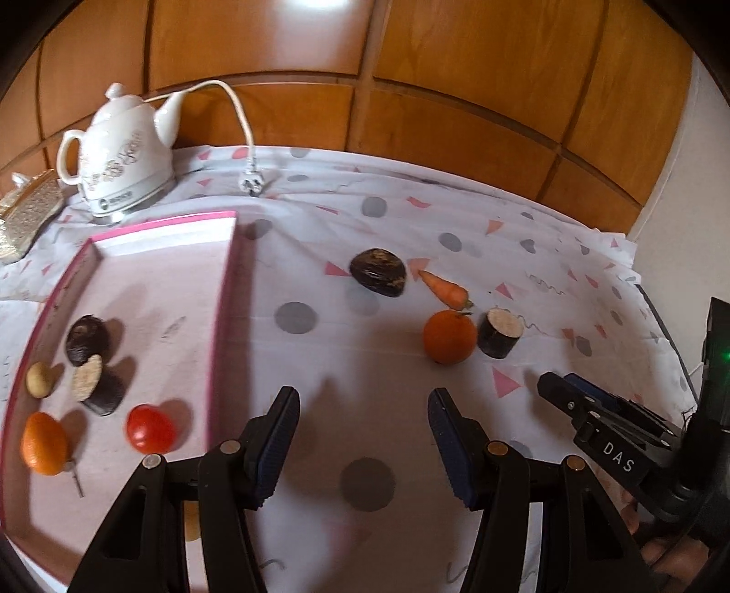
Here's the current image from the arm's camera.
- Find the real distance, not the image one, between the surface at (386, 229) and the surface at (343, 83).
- 26.5 cm
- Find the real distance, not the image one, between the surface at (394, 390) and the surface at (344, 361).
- 3.8 cm
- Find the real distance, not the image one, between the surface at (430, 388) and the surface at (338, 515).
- 10.2 cm
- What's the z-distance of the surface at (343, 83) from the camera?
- 31.5 cm
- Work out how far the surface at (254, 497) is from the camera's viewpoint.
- 6.2 cm
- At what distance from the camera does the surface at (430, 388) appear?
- 18.2 cm
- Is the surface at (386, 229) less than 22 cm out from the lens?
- no
